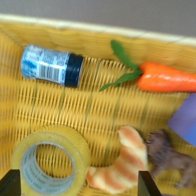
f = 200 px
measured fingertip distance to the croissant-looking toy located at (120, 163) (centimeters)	15.8
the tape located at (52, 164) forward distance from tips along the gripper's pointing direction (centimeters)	17.3
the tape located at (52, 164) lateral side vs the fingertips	left
